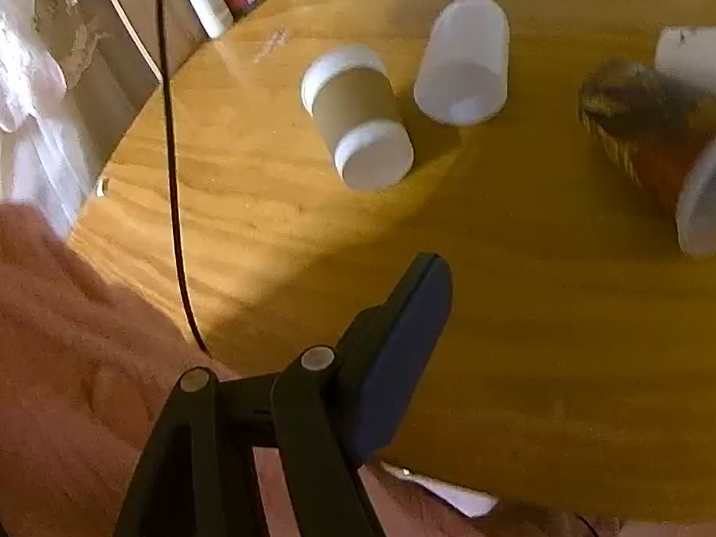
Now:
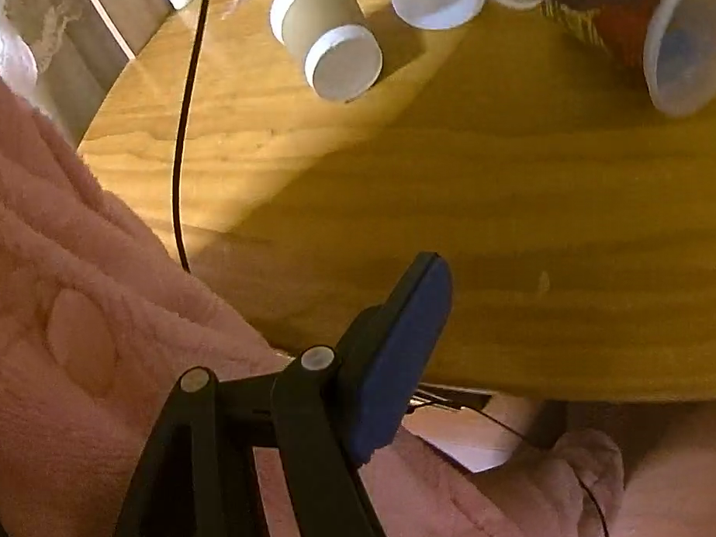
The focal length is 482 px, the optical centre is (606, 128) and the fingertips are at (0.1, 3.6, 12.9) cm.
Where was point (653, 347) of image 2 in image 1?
[657, 480]
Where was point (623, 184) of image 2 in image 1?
[642, 318]
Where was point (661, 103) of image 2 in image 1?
[688, 247]
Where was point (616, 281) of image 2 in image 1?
[628, 416]
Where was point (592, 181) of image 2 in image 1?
[612, 315]
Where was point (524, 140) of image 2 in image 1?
[547, 263]
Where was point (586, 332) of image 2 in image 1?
[594, 459]
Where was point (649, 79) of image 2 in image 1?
[680, 226]
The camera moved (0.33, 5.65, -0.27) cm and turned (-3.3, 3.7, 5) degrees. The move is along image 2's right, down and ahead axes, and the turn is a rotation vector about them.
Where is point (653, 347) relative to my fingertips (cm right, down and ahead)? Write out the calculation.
Same point in image 1: (657, 480)
Lens distortion: too large to triangulate
Depth by eye ≈ 19.5 cm
Right of the camera ≈ 2.1 cm
Down from the camera ≈ 9.6 cm
Offset = (right, down, depth) - fingertips = (2.1, 9.6, 19.5) - (0.1, 3.6, 12.9) = (2.0, 6.0, 6.6) cm
Between the fingers? no
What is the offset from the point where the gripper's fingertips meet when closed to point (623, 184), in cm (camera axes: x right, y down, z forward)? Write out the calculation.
Same point in image 1: (642, 318)
Lens distortion: too large to triangulate
Depth by eye ≈ 24.8 cm
Right of the camera = (x - centre x) · depth / focal length = (623 - 606) · 24.8 / 482 = 0.9 cm
Down from the camera = (y - centre y) · depth / focal length = (184 - 128) · 24.8 / 482 = 2.9 cm
Offset = (right, down, depth) - fingertips = (0.9, 2.9, 24.8) - (0.1, 3.6, 12.9) = (0.8, -0.7, 11.9) cm
Between the fingers? no
